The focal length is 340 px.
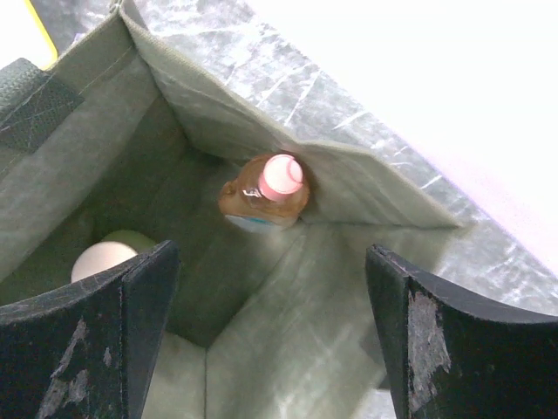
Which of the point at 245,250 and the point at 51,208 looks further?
the point at 245,250

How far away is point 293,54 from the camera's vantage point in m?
0.50

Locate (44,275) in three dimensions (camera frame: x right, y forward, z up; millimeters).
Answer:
(-216, 304, -61)

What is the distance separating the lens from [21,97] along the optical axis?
14.0cm

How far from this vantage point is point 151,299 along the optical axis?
11.1 centimetres

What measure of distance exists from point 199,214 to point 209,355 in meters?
0.17

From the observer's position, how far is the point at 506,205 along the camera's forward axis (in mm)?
482

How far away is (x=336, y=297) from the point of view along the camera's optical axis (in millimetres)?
259

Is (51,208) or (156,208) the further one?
(156,208)

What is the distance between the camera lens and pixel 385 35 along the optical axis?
390mm

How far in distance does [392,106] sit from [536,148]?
0.18 metres

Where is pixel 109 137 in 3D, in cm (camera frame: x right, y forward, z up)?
(-11.2, 21.6, 4.4)

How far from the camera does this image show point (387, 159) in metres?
0.51

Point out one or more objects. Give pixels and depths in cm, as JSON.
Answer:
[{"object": "pink-capped amber bottle", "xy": [266, 188], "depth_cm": 26.4}]

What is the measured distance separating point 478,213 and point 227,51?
0.44m

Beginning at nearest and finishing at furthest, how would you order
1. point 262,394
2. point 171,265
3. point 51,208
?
point 171,265, point 51,208, point 262,394

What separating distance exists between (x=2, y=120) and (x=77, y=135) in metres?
0.05

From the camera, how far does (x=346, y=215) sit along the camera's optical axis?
0.955 feet
